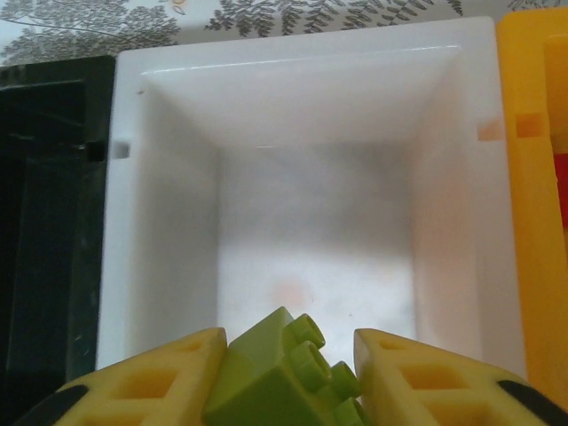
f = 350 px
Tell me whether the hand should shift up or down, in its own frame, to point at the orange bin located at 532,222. up
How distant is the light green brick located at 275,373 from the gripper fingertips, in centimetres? 2.3 centimetres
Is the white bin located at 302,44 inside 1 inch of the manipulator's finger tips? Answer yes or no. no
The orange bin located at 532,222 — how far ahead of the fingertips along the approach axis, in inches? 0.4 inches
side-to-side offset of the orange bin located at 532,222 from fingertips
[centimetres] 6.4 centimetres to the right
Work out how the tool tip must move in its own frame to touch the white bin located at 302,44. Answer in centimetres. 0.4 centimetres to the right; 7.4 centimetres up; 5.0 centimetres forward
